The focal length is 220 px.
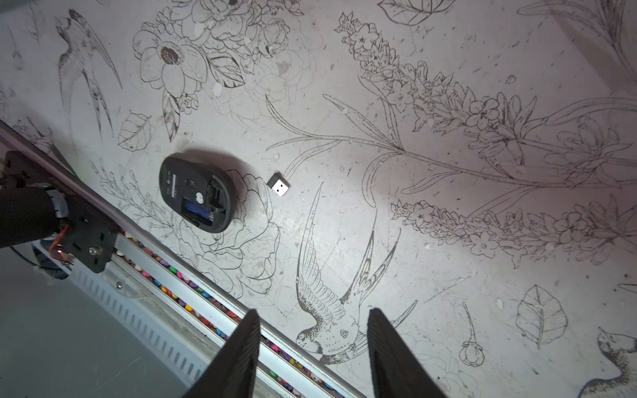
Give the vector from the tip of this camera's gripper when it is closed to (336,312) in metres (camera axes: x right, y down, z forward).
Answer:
(0.022, 0.058, 0.127)

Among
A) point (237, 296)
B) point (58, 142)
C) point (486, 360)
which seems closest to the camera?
point (486, 360)

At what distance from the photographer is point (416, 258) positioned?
0.644 feet

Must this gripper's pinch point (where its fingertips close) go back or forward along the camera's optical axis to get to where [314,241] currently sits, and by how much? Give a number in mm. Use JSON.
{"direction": "forward", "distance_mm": 123}

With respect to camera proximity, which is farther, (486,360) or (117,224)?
(117,224)

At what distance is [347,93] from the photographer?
19.3 cm

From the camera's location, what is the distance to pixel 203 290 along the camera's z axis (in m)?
0.266

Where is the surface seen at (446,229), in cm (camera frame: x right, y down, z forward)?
(11.2, 2.7, 18.8)

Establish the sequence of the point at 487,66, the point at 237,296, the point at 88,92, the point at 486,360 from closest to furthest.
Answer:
1. the point at 487,66
2. the point at 486,360
3. the point at 237,296
4. the point at 88,92

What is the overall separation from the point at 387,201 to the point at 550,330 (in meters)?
0.157

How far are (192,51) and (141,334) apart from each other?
0.328 meters

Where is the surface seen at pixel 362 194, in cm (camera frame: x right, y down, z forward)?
(4.4, 0.0, 20.1)

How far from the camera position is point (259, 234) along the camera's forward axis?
0.233 m

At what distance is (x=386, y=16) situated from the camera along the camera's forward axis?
178 mm

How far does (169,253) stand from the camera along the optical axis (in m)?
0.269

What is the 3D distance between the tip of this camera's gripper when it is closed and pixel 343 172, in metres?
0.131

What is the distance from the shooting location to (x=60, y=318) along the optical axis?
12.98 inches

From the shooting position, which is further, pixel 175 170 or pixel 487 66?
pixel 175 170

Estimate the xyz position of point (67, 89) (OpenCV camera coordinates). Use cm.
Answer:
(-30.7, -12.3, 27.9)

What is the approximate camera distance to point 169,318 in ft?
0.898

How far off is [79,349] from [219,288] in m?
0.270

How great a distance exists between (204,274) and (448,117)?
0.285 meters

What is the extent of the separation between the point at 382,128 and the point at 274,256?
0.508 ft

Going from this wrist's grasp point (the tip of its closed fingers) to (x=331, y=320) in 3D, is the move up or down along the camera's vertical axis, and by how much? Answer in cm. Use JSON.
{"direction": "down", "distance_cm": 6.7}

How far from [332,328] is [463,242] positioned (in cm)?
14.3

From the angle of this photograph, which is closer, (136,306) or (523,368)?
(523,368)

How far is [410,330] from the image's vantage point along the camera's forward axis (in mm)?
206
